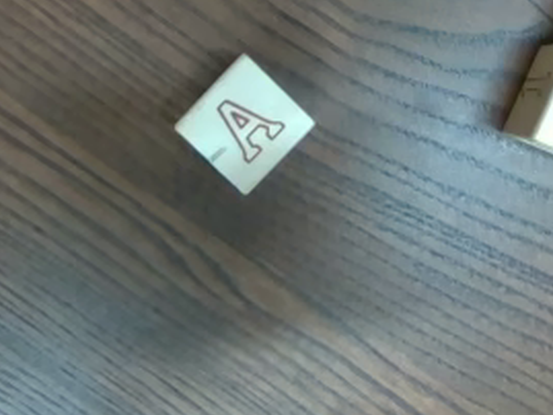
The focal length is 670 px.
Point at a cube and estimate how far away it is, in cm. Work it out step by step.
Location: (247, 124)
Edges: (207, 163), (280, 87)
Size in pixels = sqrt((280 - 207)**2 + (163 - 87)**2) = 105 px
True size ~ 3.0 cm
Depth = focal length * true size / size in pixels = 670 * 3.0 / 105 = 19.1 cm
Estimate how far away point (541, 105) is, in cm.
19.7
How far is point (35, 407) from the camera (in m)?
0.24
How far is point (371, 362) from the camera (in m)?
0.24
